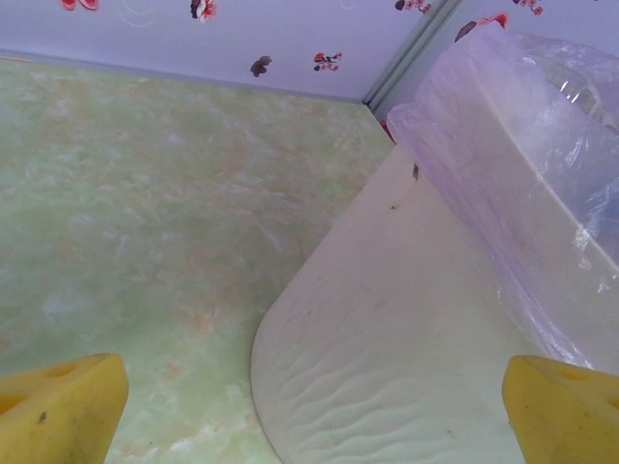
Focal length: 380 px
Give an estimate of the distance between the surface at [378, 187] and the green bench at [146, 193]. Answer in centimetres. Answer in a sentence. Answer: The distance of the surface at [378, 187] from the green bench at [146, 193] is about 29.0 centimetres.
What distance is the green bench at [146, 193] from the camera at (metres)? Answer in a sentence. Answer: In this image, the depth of the green bench at [146, 193] is roughly 0.408 metres.
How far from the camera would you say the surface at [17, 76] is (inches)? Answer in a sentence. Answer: In camera coordinates, the surface at [17, 76] has a depth of 16.2 inches.
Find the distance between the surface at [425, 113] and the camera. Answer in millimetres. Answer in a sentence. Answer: In camera coordinates, the surface at [425, 113] has a depth of 177 millimetres.
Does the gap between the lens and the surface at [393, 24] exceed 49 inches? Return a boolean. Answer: False
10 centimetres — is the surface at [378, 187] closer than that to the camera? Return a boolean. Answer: False
